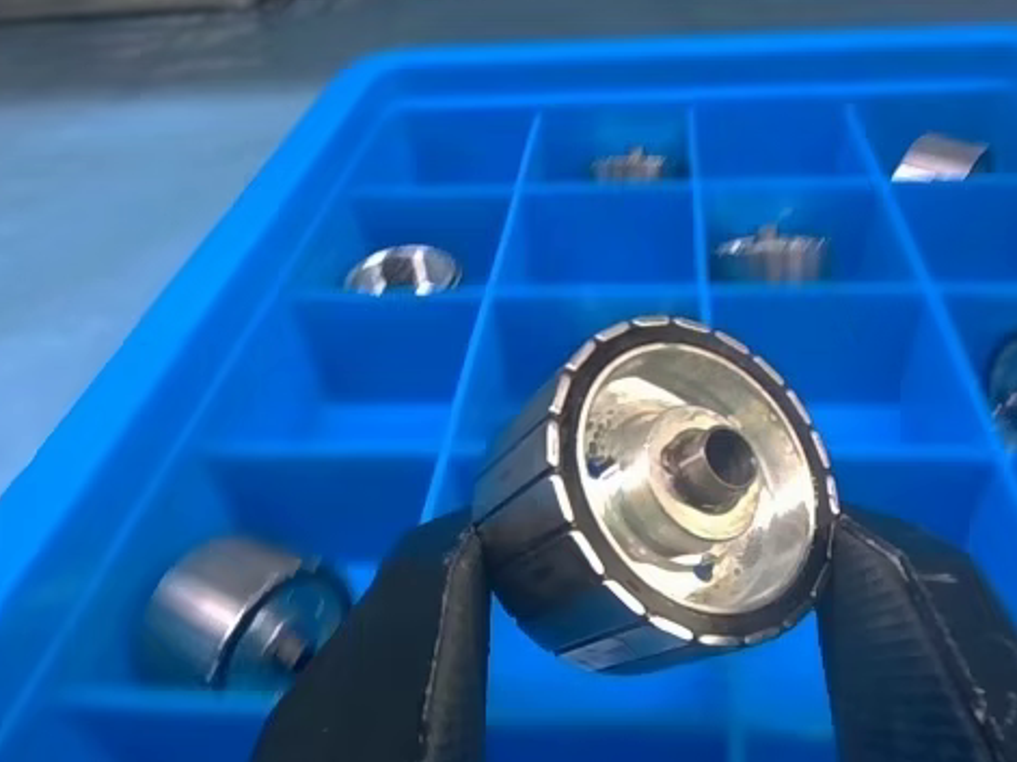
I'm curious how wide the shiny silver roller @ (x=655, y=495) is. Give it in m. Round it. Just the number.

0.04

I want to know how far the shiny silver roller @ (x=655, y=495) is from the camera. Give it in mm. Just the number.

92

